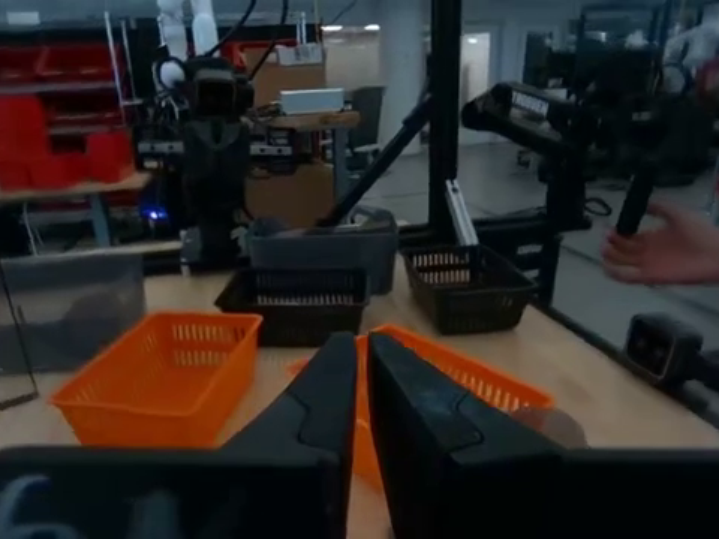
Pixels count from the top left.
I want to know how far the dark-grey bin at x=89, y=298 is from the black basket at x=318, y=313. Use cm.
23.5 cm

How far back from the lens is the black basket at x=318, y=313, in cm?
49.5 cm

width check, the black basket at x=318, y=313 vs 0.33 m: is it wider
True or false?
false

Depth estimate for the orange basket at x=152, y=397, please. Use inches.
17.3 in

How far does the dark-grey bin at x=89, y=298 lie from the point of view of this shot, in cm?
49.5 cm

